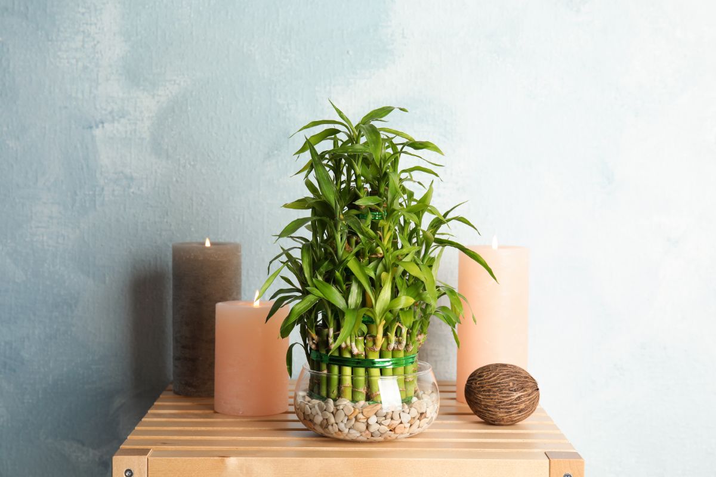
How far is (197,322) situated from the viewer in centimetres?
93

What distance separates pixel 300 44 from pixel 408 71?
0.17 m

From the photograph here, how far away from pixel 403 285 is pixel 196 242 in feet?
1.14

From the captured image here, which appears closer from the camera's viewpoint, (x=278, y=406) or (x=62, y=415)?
(x=278, y=406)

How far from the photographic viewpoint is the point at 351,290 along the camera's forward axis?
748mm

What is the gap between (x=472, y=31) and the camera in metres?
1.03

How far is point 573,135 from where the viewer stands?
1039 millimetres

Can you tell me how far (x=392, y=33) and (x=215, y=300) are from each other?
471 mm

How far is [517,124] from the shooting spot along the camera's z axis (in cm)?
104

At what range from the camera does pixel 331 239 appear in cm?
78

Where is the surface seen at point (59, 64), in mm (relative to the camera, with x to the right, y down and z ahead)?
(-443, -259, 1016)

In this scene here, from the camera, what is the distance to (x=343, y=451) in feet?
2.41

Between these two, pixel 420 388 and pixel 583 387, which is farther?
pixel 583 387

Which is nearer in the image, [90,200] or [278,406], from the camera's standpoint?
[278,406]

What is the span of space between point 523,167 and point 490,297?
0.80 ft

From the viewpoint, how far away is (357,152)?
74cm

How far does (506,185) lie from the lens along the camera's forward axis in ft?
3.42

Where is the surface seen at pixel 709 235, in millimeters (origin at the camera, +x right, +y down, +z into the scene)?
(538, -5, 1045)

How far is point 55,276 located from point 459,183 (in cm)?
63

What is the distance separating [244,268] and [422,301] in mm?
354

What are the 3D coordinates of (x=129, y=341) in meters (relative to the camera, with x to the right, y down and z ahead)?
(-0.35, 0.16, 1.04)
